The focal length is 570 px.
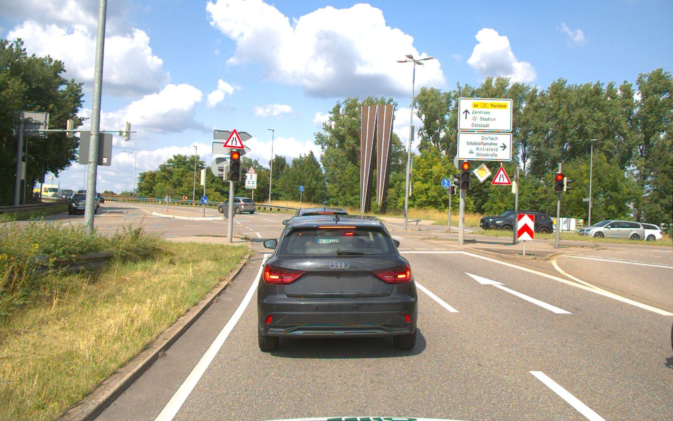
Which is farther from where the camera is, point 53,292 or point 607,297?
point 607,297

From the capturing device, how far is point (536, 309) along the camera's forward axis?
8.67 m

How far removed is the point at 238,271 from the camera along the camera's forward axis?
1284 centimetres

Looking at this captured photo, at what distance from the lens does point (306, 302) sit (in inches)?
222

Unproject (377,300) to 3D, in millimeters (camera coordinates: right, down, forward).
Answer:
(363, 898, 5745)

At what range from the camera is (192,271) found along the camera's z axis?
11131 mm

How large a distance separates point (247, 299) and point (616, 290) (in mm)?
7087

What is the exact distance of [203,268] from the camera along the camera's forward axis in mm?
12270

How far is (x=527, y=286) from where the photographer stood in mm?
11181

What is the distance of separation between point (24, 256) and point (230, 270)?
537 centimetres

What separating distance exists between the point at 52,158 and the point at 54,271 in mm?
44430

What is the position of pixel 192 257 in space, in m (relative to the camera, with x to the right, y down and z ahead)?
(-3.82, 1.23, 14.48)

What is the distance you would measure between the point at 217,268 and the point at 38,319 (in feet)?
20.3

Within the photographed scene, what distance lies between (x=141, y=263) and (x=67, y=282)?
403 centimetres

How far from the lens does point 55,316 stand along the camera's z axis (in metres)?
6.48

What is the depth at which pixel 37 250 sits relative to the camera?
776 centimetres

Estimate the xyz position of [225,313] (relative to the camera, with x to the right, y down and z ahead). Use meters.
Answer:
(-1.71, 1.48, 8.27)

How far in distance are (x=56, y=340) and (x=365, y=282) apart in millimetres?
3098

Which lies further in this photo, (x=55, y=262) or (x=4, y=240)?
(x=55, y=262)

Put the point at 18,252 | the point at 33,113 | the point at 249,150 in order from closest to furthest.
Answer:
the point at 18,252 < the point at 249,150 < the point at 33,113

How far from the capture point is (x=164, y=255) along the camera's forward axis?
14262mm

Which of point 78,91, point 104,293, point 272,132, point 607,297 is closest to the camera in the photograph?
point 104,293
